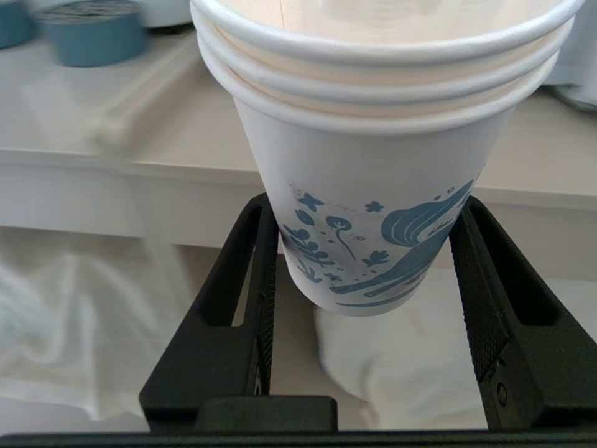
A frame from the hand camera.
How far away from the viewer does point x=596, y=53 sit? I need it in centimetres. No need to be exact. approximately 33 centimetres
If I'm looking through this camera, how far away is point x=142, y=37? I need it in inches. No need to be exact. approximately 21 inches
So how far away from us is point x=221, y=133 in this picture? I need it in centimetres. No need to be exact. approximately 38 centimetres
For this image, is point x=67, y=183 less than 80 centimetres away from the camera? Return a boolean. true
